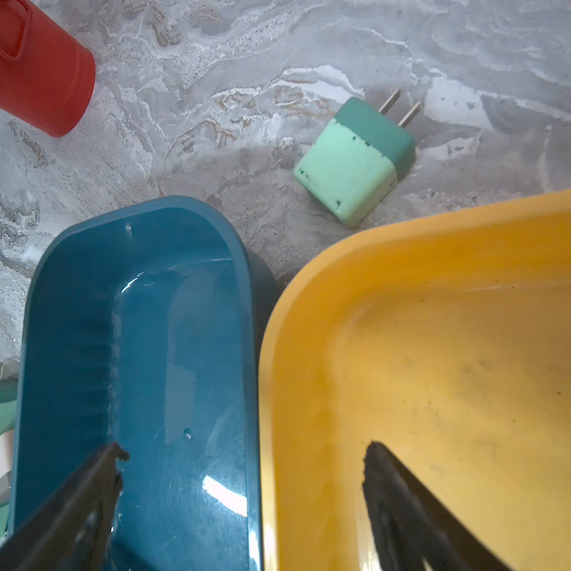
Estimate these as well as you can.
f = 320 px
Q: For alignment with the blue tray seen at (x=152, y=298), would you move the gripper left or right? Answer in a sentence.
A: To reach the blue tray seen at (x=152, y=298), the hand has to go left.
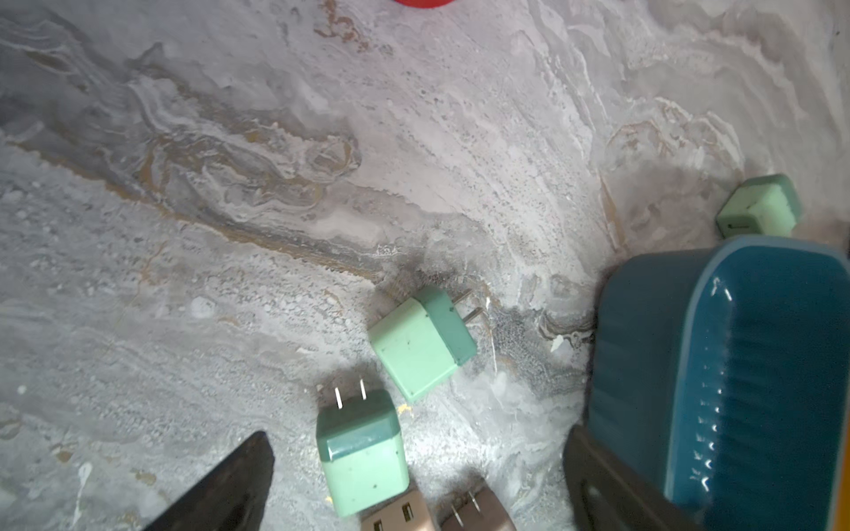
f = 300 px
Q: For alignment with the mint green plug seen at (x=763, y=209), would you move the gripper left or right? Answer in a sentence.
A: To reach the mint green plug seen at (x=763, y=209), the hand has to go right.
